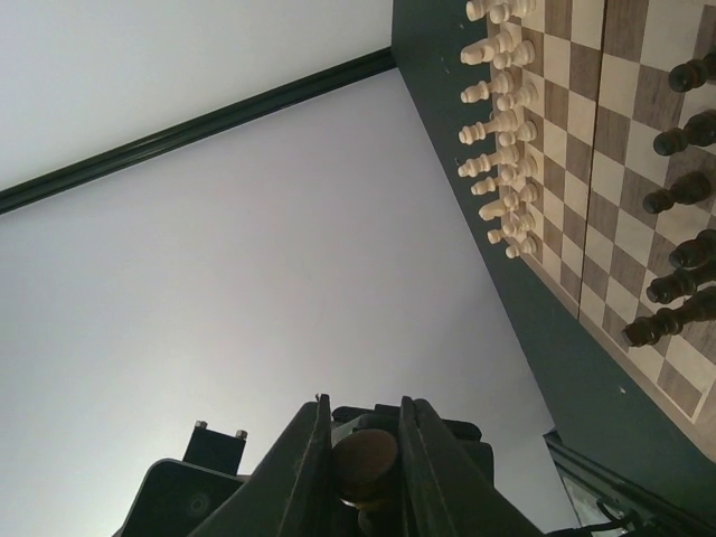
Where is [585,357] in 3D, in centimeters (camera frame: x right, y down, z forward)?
(25.1, 9.5, 47.0)

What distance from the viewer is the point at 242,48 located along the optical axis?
0.688m

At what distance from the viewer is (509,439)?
2.353 ft

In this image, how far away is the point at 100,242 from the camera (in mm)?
811

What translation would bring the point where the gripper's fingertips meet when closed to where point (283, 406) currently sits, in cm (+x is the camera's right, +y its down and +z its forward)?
(-12.2, 20.0, 65.1)

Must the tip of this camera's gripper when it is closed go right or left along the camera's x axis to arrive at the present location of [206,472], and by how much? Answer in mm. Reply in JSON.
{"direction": "left", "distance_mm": 59}

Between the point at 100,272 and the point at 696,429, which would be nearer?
the point at 696,429

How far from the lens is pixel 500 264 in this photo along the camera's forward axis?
0.627 metres

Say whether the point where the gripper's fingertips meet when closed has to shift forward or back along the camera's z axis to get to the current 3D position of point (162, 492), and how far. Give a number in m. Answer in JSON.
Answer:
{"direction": "forward", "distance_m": 0.062}

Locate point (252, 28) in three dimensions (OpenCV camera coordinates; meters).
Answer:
(-0.153, -0.365, 0.658)

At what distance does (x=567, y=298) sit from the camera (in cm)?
40.2

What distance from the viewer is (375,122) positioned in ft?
2.695

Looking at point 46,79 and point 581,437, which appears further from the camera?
point 46,79

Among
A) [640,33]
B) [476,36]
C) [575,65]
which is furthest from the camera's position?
[476,36]

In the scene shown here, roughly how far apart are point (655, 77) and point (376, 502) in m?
0.245

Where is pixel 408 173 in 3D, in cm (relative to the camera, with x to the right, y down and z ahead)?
(10.1, -17.5, 80.0)

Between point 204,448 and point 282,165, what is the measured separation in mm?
702

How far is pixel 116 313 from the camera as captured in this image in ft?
2.584

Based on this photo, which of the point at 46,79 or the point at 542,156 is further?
the point at 46,79

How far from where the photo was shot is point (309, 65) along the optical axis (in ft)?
2.585

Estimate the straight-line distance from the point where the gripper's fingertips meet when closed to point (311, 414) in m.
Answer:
0.019

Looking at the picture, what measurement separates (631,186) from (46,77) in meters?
0.722

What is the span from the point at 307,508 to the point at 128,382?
824 millimetres

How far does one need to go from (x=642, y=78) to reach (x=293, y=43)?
0.615 metres

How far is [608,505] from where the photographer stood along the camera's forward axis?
0.541m

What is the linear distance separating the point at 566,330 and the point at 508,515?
49.5cm

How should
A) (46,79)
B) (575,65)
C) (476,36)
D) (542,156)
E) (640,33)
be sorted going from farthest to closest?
1. (46,79)
2. (476,36)
3. (542,156)
4. (575,65)
5. (640,33)
